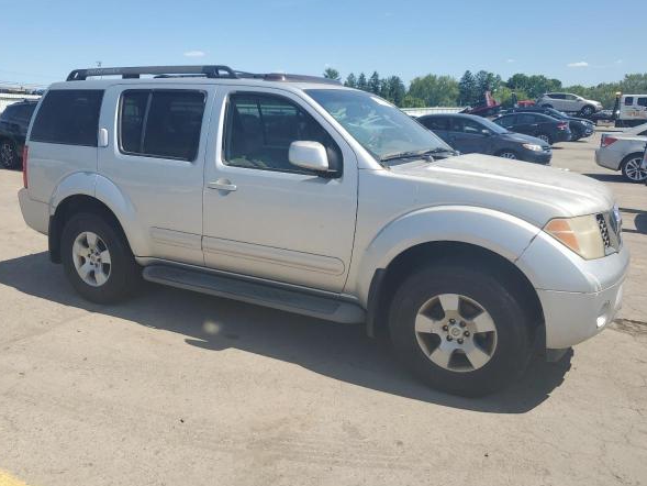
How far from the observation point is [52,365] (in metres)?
3.79

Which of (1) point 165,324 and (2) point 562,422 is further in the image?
(1) point 165,324

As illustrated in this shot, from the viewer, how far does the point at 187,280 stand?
171 inches

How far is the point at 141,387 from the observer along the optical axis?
3532mm

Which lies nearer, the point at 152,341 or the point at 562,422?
the point at 562,422

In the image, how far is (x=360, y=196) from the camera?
3.58 m

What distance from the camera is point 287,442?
298cm

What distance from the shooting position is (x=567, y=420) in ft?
10.6

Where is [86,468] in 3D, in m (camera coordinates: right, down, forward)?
(-1.15, 1.10, 2.73)

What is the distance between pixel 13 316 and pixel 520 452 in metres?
4.01

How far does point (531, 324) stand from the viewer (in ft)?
10.8

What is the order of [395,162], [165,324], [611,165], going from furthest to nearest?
[611,165] → [165,324] → [395,162]

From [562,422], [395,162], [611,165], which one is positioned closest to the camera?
[562,422]

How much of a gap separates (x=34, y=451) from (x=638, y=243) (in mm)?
7591

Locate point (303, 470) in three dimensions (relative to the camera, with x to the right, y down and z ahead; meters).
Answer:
(-0.10, 1.11, 2.76)

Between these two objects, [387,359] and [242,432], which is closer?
[242,432]

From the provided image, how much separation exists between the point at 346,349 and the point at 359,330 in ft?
1.41

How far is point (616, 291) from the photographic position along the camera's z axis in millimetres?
3341

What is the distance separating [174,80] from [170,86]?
0.06 m

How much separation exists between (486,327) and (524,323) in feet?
0.70

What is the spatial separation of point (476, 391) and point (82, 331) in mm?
2965

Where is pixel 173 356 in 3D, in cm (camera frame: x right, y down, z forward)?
(-106, 80, 397)

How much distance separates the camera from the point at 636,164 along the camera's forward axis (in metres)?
13.5
